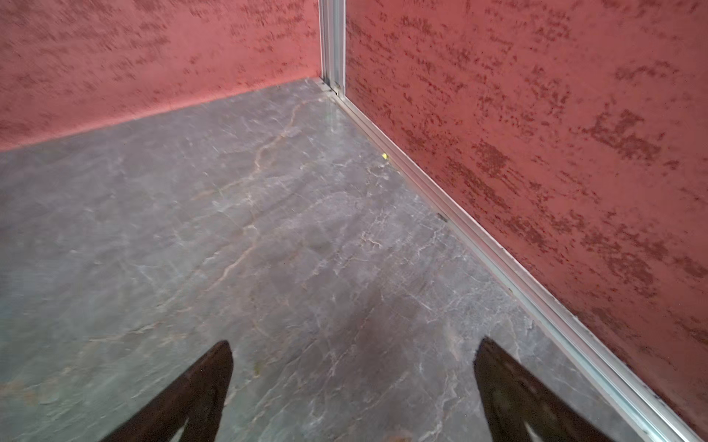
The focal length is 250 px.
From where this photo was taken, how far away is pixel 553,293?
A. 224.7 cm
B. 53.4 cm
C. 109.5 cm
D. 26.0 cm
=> D
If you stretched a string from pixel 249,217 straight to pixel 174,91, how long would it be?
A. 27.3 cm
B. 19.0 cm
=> A
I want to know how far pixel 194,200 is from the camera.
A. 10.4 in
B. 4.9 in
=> A
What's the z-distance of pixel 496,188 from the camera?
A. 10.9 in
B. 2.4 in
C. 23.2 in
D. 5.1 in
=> A
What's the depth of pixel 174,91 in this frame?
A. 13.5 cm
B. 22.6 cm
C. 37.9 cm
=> C
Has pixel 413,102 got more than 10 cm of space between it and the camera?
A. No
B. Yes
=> B
